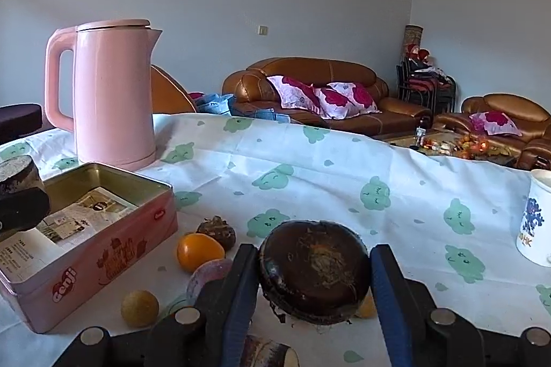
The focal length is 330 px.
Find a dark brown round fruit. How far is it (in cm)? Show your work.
Location: (315, 266)
Endpoints: (259, 272), (370, 272)
Size in the image = 370 - 259 = 111 px
Actual size ≈ 3.8 cm
Depth = focal length · actual size / size in the image = 330 · 3.8 / 111 = 11.3 cm
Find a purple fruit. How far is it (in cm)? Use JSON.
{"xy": [205, 271], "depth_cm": 20.0}
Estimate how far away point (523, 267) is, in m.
0.310
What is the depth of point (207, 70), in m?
2.646
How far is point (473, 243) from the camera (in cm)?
35.6
